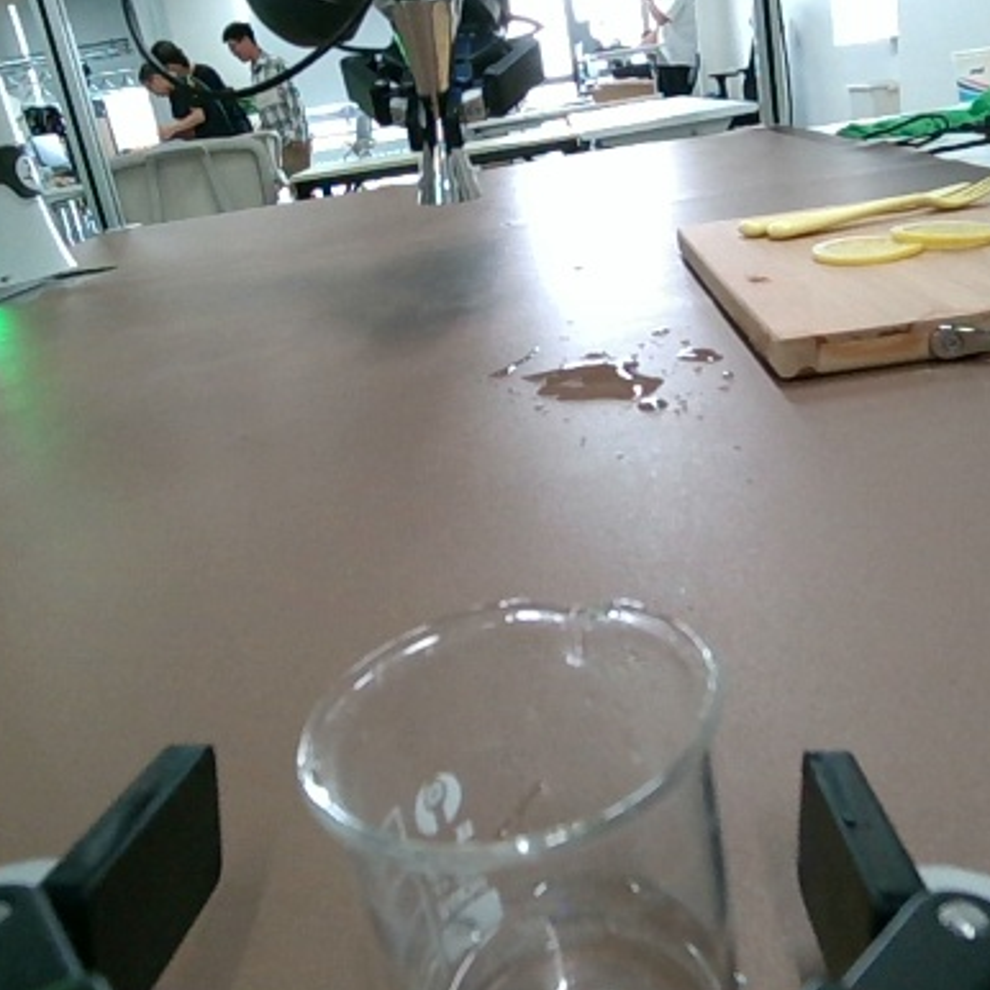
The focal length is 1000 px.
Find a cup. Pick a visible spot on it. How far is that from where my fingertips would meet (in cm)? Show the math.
Where the fingertips would meet: pixel (520, 768), depth ≈ 16.4 cm
Cup: pixel (509, 768), depth ≈ 17.9 cm
Ahead = object depth − fingertip depth = 17.9 − 16.4 = 1.5 cm
Right of the fingertips ≈ -0.3 cm
Down from the fingertips ≈ 0.5 cm
Distance = √(ahead² + right² + down²) = √(1.5² + (-0.3)² + 0.5²) = 1.6 cm
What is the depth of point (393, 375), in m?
0.498
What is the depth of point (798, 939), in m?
0.147
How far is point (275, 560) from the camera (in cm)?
30.6
